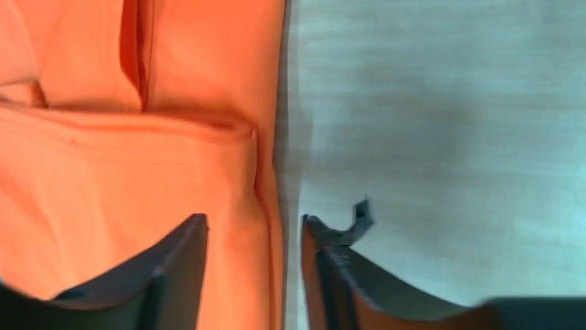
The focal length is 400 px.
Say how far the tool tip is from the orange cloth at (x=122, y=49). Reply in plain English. The orange cloth lies roughly 10 cm from the fingertips.
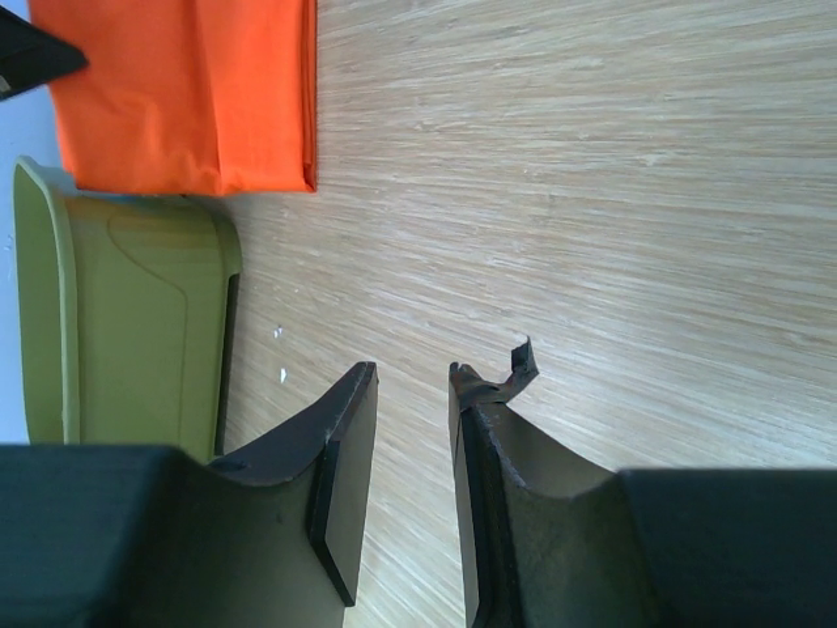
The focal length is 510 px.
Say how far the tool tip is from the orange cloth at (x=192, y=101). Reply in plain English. The orange cloth lies roughly 42 cm from the fingertips.
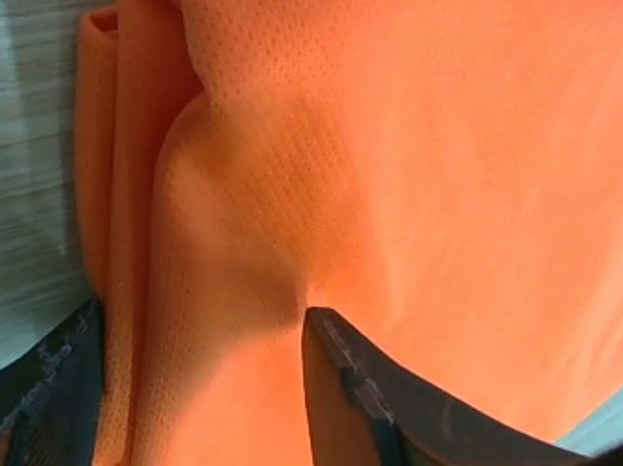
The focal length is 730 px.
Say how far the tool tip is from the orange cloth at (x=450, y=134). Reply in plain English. The orange cloth lies roughly 6 cm from the fingertips.
